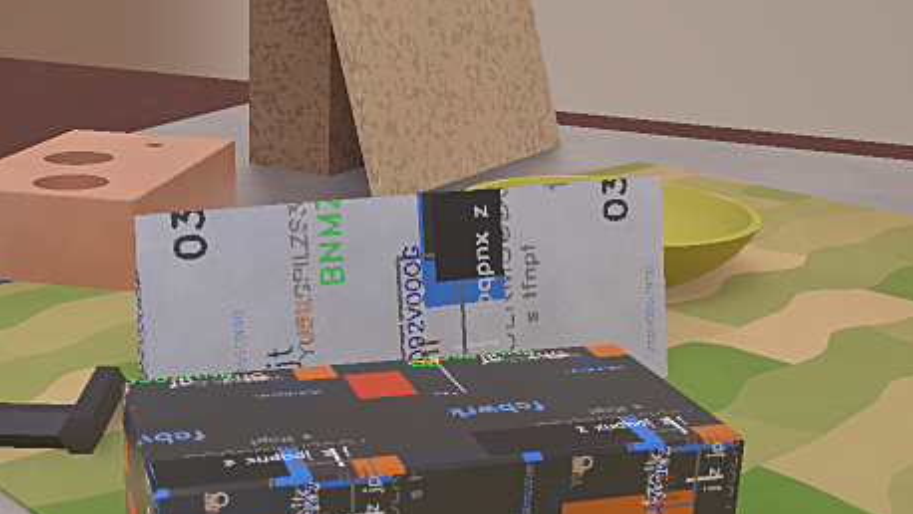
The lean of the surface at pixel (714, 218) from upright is 35°.
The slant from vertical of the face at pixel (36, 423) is 32°.
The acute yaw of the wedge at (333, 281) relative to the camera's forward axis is 61°.
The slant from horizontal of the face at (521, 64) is 72°.
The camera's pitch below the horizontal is 15°.
